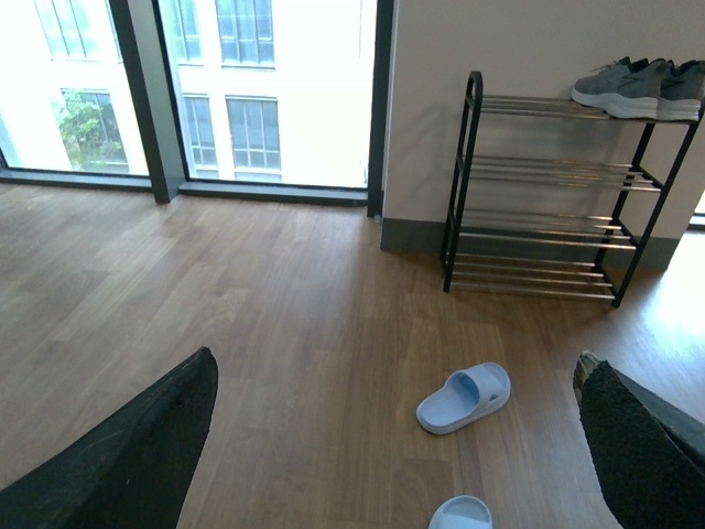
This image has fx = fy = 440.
1. Give me the depth of pixel (595,97).
Its depth is about 910 mm.
2. Given pixel (652,140) and pixel (91,513), return the one farther from the camera.
It's pixel (652,140).
3. Compare pixel (34,245) with pixel (646,346): which one is closer to the camera?
Pixel (646,346) is closer.
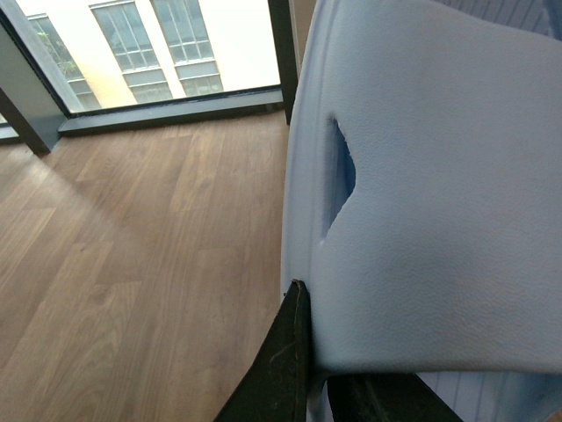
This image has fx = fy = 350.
4. Give me the depth of pixel (335,343).
Its depth is about 68 mm.
5. Given pixel (190,323) and pixel (208,191), return the one farther from the camera.
It's pixel (208,191).
6. Compare pixel (22,201) with pixel (327,61): which one is closer to the camera?
Pixel (327,61) is closer.
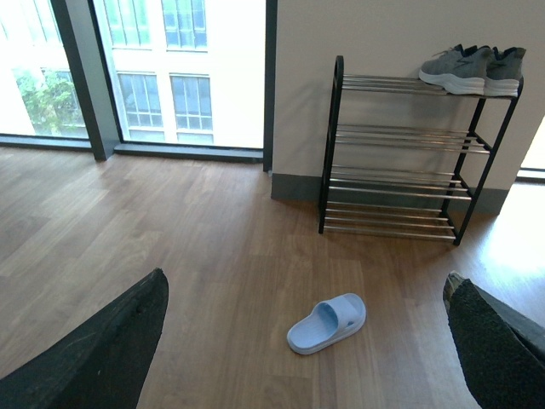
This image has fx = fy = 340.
7. Give me the depth of pixel (252,328).
Its depth is about 776 mm.
8. Given pixel (363,307) and pixel (202,383), return the one farther from the camera.
It's pixel (363,307).
9. Compare pixel (303,312) with pixel (168,163): which one is closer to the camera?
Pixel (303,312) is closer.
